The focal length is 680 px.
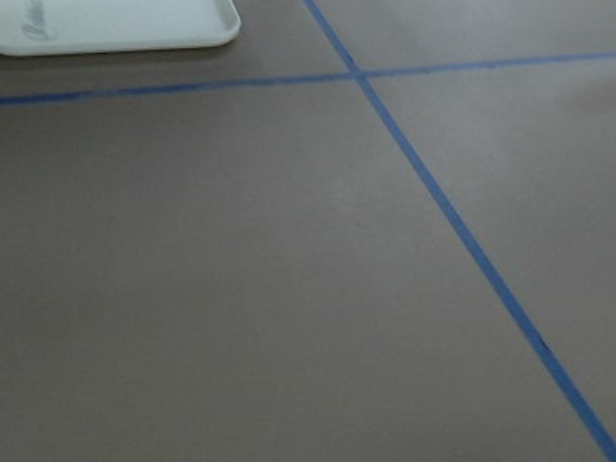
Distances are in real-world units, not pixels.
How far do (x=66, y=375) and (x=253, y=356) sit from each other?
96 millimetres

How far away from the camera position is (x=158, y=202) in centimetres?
45.9

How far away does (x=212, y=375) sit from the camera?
1.203ft

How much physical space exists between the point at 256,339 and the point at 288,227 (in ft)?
0.31

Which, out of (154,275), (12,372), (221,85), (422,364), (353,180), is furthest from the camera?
(221,85)

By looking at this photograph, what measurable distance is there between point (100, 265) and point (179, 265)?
0.150 ft

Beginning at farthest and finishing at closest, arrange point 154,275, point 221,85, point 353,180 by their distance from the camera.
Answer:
point 221,85
point 353,180
point 154,275

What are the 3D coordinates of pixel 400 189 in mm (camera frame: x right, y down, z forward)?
(68, -31, 493)

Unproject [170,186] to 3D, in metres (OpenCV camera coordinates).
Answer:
(-0.094, -0.031, 0.471)

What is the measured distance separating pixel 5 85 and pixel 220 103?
0.16 m

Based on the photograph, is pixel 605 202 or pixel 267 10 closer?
pixel 605 202

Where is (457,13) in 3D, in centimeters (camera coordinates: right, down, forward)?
(16.0, -23.4, 71.3)

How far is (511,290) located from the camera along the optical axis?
0.43 meters

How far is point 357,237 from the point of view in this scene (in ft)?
1.48

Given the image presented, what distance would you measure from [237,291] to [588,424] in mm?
212

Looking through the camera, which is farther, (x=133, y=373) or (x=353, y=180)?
(x=353, y=180)

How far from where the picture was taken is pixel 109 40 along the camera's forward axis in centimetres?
58.4

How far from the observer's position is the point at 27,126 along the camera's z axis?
0.50 metres

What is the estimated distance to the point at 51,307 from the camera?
0.39m

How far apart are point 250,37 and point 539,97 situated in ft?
0.89

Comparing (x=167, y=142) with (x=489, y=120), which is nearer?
(x=167, y=142)

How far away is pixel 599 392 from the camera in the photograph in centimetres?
37.9

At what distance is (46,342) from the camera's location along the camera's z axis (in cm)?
37.2
